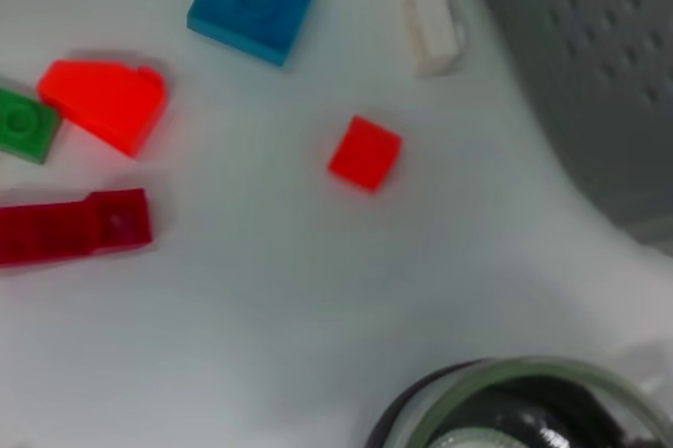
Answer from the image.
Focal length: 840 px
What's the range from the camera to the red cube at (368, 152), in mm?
242 mm.
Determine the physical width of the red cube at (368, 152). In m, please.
The red cube at (368, 152): about 0.016 m.
